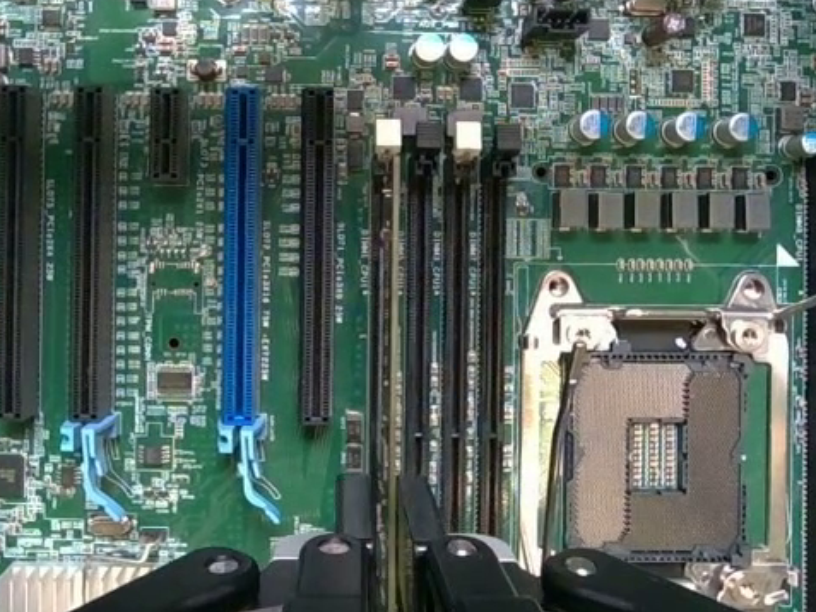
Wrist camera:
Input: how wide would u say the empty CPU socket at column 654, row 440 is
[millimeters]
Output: 48 millimeters wide.
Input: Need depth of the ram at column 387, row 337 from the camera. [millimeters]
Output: That's 188 millimeters.
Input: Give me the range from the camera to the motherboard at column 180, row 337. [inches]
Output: Its depth is about 7.4 inches.
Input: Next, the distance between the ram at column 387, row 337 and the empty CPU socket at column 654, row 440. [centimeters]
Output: Roughly 8.1 centimeters in a straight line.
